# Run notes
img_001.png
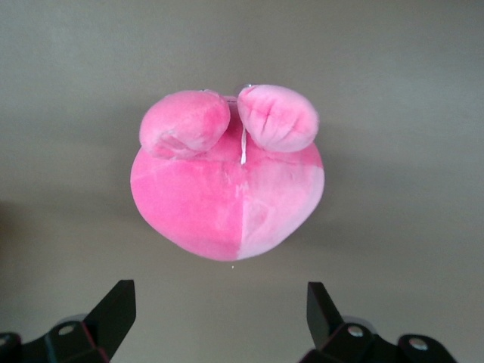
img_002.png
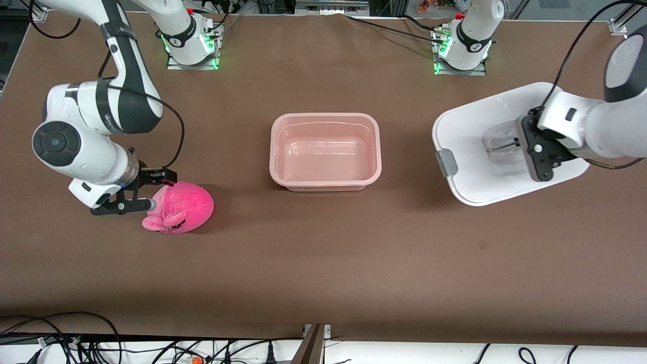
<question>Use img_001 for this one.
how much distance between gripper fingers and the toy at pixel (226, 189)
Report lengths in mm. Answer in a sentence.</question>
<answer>The fingertips are 77 millimeters from the toy at pixel (226, 189).</answer>
